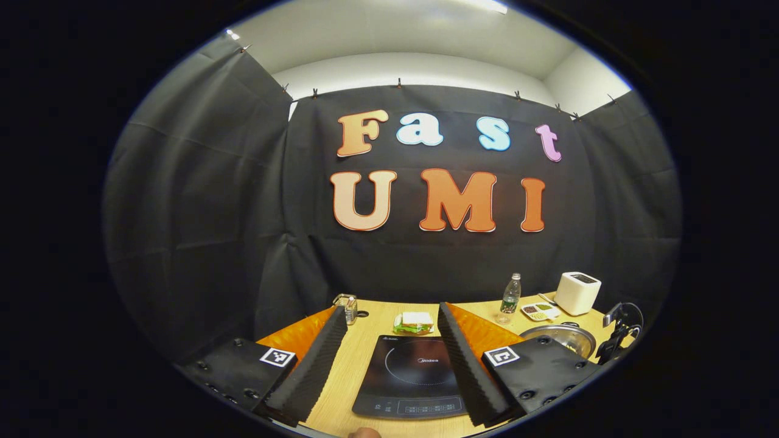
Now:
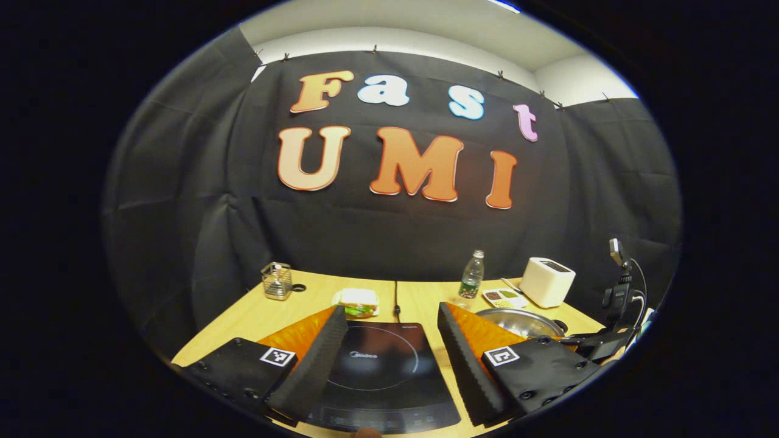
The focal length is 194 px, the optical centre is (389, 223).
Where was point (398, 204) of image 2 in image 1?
[445, 238]
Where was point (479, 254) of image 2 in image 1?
[517, 276]
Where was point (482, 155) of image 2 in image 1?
[514, 185]
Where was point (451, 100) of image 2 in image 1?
[480, 133]
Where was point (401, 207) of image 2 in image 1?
[448, 240]
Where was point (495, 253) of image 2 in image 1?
[532, 272]
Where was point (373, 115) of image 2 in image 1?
[414, 156]
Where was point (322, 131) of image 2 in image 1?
[371, 176]
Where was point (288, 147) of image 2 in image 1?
[340, 191]
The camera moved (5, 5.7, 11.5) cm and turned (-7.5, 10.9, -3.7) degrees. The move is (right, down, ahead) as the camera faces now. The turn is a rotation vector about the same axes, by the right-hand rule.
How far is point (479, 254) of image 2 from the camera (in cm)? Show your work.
Same point in image 1: (517, 276)
Lens distortion: too large to triangulate
Depth: about 51.4 cm
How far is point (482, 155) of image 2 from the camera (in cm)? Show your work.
Same point in image 1: (514, 185)
Lens distortion: too large to triangulate
Depth: about 74.5 cm
